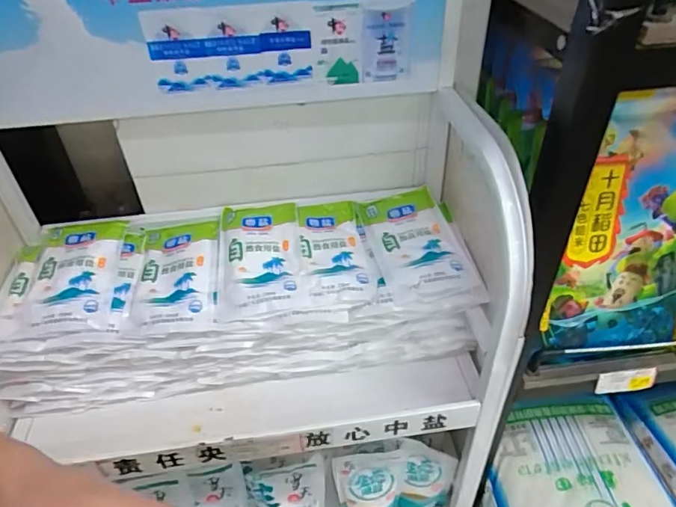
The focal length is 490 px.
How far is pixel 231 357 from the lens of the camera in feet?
1.976

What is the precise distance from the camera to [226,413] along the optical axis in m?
0.614

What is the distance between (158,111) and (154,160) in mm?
77

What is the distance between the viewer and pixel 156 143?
62.6 centimetres

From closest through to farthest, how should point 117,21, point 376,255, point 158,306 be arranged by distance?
point 117,21 < point 158,306 < point 376,255

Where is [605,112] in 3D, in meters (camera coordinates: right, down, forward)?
(0.254, -0.134, 0.463)

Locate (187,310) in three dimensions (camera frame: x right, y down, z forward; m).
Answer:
(-0.179, 0.068, 0.578)

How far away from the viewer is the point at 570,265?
2.236ft

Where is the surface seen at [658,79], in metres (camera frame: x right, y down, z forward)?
(0.295, -0.160, 0.448)

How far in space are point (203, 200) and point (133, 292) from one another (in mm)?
164

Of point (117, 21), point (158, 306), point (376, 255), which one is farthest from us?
point (376, 255)

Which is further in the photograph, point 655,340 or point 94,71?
point 655,340

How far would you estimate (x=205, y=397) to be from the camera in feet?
2.061

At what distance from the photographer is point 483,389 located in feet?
1.908

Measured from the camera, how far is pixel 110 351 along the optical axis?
0.572 m

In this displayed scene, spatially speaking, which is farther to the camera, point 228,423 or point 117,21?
point 228,423

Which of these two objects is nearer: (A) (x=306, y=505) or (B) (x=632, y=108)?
(B) (x=632, y=108)

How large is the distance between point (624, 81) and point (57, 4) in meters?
0.564

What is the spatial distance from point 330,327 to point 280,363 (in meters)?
0.086

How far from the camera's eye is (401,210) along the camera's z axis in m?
0.685

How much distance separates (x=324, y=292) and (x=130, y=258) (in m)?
0.269

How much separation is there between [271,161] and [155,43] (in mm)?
201

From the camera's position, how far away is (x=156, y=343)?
1.883 ft
